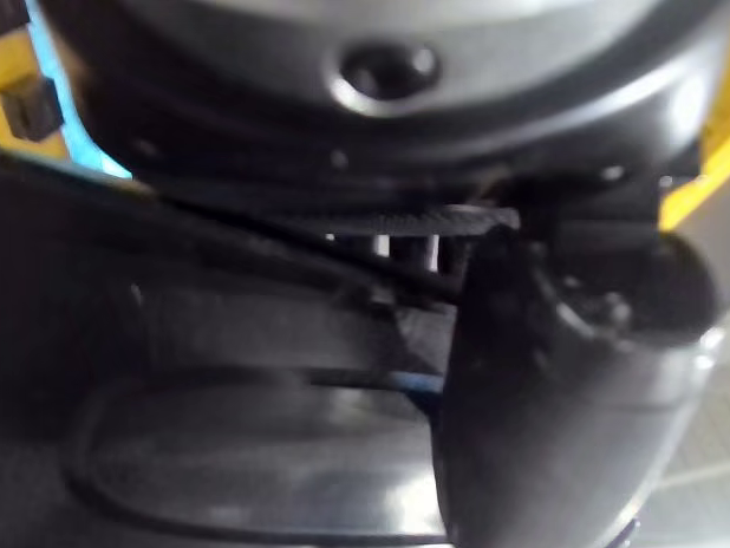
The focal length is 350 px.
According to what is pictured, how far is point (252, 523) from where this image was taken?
0.09 metres

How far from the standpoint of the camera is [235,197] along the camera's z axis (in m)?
0.06

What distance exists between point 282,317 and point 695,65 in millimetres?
75

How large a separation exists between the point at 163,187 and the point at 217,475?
6.5cm

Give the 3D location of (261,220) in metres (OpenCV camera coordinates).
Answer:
(-0.021, -0.011, 0.072)

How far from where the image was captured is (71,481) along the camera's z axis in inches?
3.00

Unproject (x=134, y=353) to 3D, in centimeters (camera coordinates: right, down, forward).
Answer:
(-4.8, 1.7, 7.5)

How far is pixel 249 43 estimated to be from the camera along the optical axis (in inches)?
1.70

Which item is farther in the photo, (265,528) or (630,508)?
(265,528)

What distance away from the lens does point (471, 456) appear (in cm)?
6.2

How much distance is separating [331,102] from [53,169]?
2.17 inches

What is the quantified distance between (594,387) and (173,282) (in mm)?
77

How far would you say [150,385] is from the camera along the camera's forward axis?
76mm

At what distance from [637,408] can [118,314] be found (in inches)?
3.56

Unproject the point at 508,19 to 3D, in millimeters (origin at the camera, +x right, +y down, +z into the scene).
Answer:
(16, -28, 39)

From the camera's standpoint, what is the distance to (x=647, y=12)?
0.04 m

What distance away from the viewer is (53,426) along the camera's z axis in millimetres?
75

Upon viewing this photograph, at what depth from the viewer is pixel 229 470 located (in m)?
0.08

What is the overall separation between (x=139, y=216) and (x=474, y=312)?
0.209 feet

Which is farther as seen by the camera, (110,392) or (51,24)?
(110,392)

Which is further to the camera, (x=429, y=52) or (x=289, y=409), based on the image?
(x=289, y=409)
